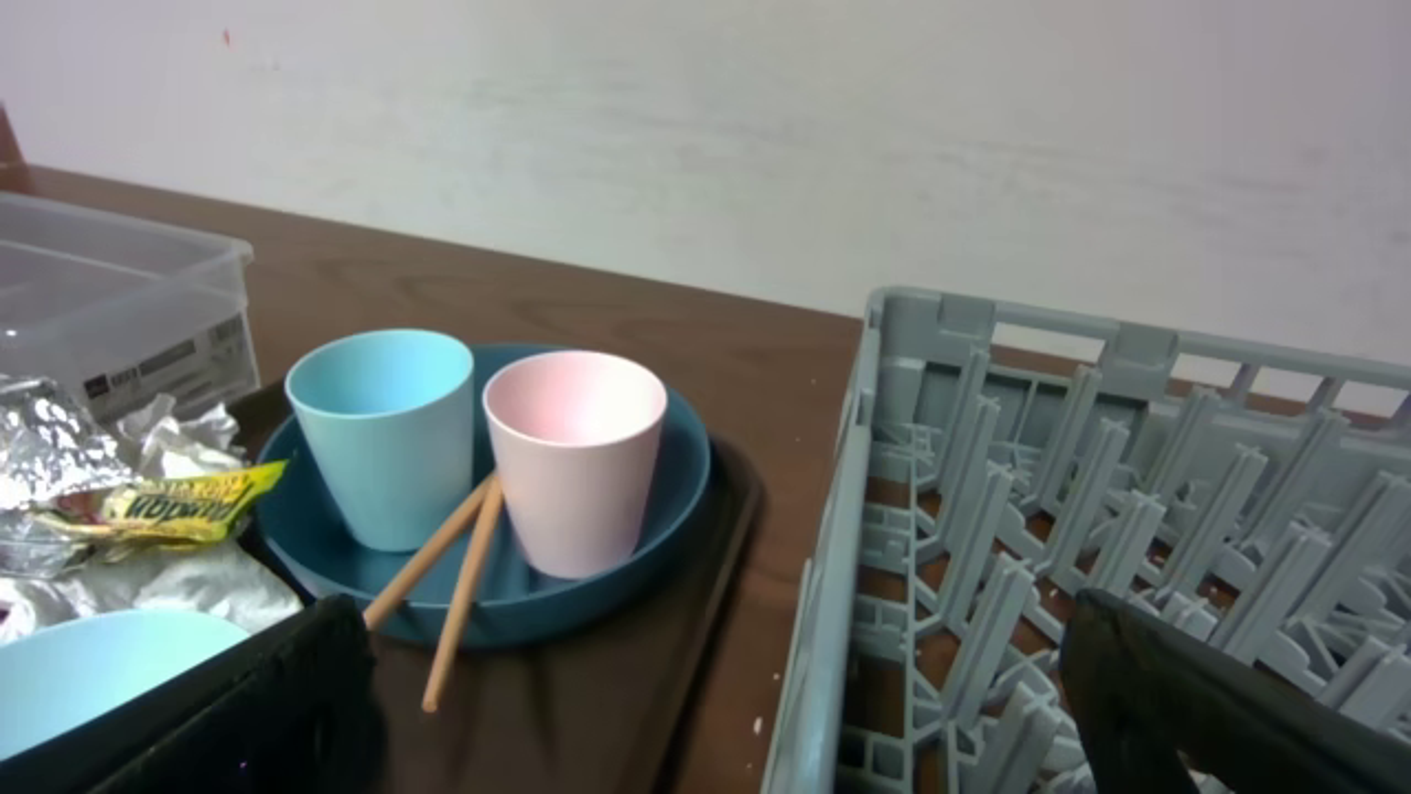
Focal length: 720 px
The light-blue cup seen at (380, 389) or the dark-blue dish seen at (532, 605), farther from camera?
the light-blue cup

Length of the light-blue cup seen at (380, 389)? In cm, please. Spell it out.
ten centimetres

